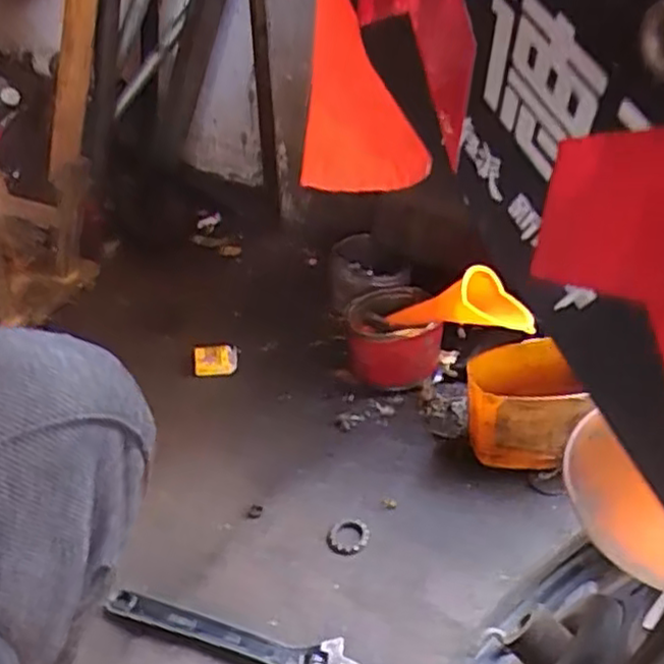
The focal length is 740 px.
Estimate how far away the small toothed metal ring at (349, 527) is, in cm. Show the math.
Endpoints: (325, 537), (369, 537)
Actual size ≈ 4.7 cm
Apparent size = 369 − 325 = 44 px
Depth = focal length × actual size ÷ apparent size = 740 × 4.7 ÷ 44 = 79.0 cm
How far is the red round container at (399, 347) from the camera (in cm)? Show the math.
Endpoints: (394, 287), (394, 390)
Actual size ≈ 14.1 cm
Apparent size = 390 − 287 = 103 px
Depth = focal length × actual size ÷ apparent size = 740 × 14.1 ÷ 103 = 101.3 cm
